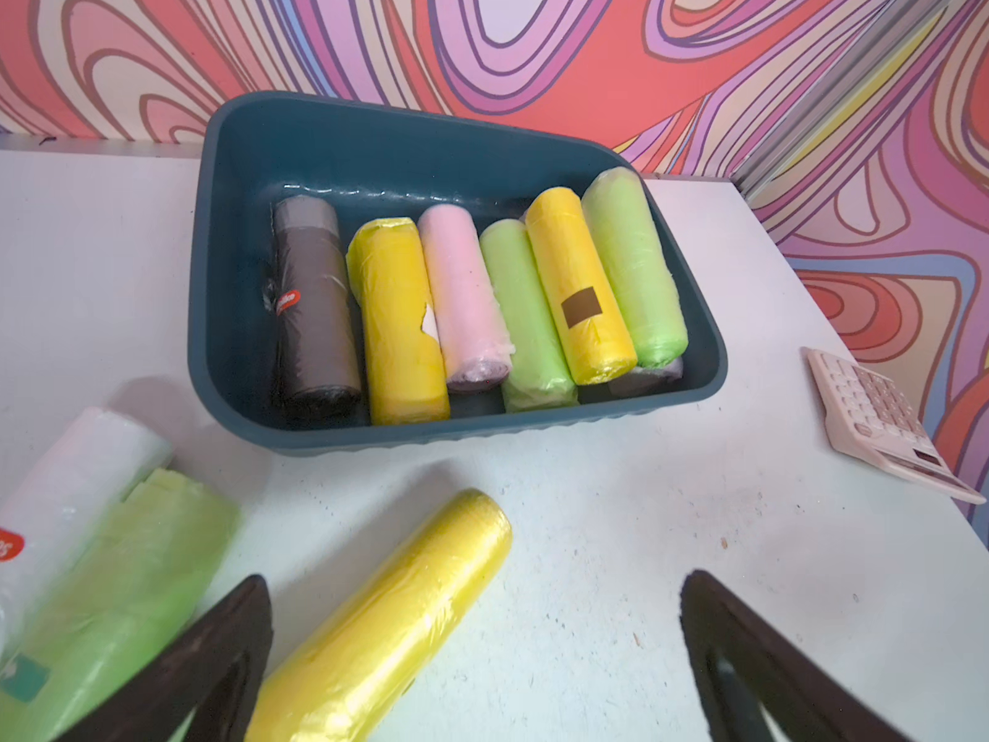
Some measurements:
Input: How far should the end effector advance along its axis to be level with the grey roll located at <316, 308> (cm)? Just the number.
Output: 19
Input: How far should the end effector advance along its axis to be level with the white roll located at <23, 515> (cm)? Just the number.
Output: 7
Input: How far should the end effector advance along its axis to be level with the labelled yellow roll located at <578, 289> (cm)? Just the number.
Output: 21
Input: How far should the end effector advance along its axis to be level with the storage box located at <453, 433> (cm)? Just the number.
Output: 12
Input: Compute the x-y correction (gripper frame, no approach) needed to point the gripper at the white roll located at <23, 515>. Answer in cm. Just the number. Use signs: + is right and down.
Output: [-19, 5]
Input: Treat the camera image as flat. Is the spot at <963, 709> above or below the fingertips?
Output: below
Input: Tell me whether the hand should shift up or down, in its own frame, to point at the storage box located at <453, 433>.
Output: down
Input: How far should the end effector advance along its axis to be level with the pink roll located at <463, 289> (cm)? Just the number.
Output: 22
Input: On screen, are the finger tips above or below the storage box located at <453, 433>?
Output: below
